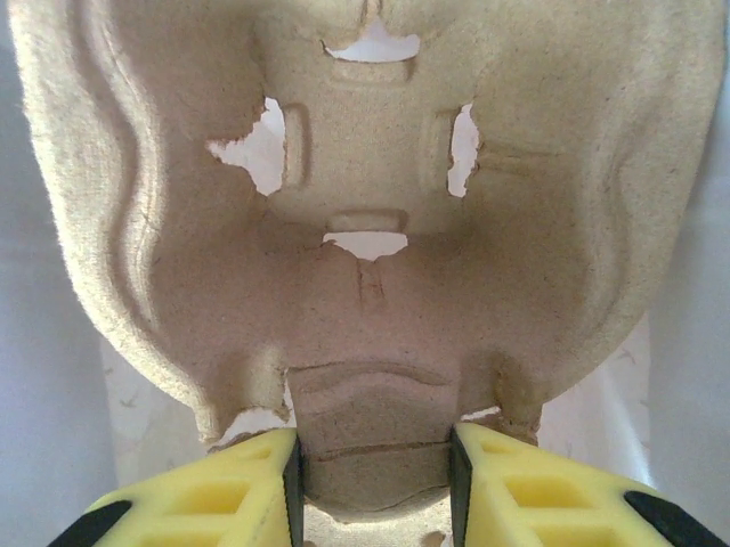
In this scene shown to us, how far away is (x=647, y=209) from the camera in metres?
0.077

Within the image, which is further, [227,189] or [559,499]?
[227,189]

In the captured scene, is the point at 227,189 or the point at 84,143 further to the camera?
the point at 227,189

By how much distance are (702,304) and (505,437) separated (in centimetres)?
27.9

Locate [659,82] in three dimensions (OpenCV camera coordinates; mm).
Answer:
(46, -30, 70)

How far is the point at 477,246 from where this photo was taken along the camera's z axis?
111mm

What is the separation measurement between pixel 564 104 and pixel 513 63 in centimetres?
1.3

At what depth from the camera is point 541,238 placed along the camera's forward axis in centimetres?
9.3

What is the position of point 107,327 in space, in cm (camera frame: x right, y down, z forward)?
(-4.5, 0.9, 7.5)

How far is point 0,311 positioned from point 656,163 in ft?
0.981

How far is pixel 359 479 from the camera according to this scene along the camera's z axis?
3.52 inches

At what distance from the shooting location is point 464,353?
0.092m

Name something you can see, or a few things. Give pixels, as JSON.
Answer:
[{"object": "brown pulp cup carrier", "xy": [365, 228]}]

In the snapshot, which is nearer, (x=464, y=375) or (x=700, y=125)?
(x=700, y=125)

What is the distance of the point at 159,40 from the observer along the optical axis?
0.223 ft

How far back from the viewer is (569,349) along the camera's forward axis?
0.287ft

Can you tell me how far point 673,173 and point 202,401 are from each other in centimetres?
9.4

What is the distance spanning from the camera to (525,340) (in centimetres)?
9.2
